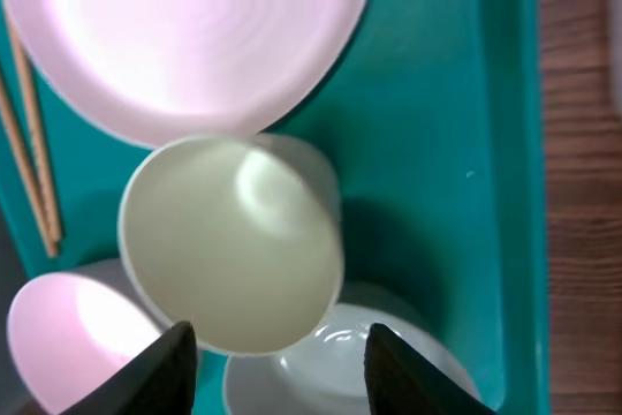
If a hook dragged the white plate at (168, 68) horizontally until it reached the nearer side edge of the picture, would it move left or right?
left
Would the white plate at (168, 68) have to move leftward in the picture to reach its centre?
no
